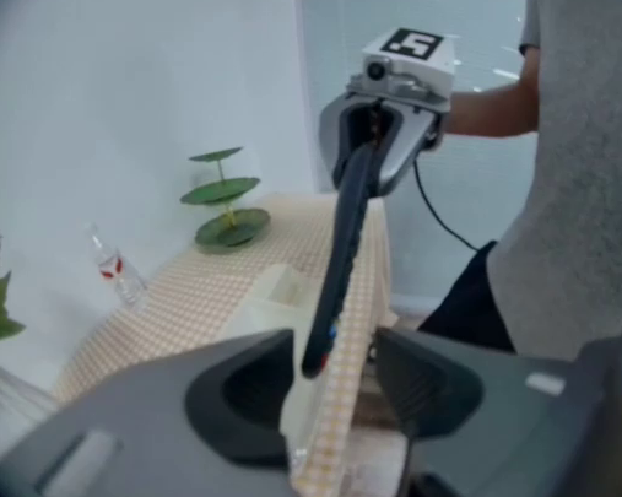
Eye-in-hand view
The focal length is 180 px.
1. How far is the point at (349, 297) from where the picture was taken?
Roughly 34.4 centimetres from the viewpoint.
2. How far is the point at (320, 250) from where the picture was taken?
Roughly 48.4 centimetres from the viewpoint.
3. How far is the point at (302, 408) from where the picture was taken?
Roughly 20.1 centimetres from the viewpoint.
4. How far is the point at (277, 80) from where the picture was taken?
Roughly 61.9 centimetres from the viewpoint.
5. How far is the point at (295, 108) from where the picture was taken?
Roughly 67.6 centimetres from the viewpoint.
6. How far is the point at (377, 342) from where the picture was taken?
Roughly 8.7 centimetres from the viewpoint.
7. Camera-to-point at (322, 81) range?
I'd say 59.0 centimetres.
